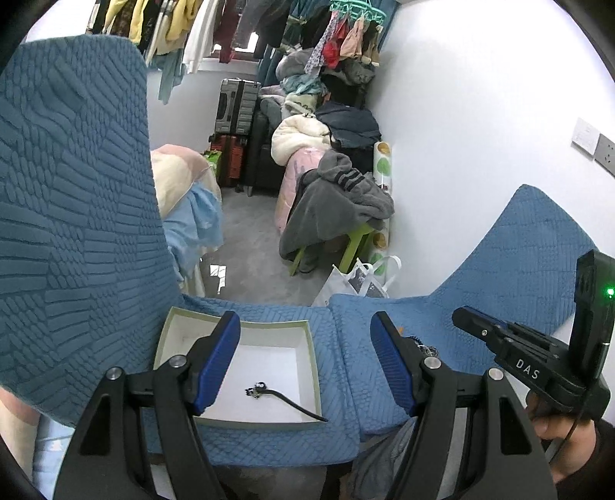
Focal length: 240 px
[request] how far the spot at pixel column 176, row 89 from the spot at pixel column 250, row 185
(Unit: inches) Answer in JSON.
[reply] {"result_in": 50.4}
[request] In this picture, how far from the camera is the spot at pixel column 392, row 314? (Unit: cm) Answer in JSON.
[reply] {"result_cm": 61.4}
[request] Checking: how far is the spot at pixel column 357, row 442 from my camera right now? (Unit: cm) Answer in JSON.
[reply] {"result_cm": 32.5}
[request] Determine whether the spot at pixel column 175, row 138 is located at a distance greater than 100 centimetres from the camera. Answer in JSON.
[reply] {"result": true}
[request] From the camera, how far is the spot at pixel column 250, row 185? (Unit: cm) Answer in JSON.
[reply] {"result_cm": 166.6}
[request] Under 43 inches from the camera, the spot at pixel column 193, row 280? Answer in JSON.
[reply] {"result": true}
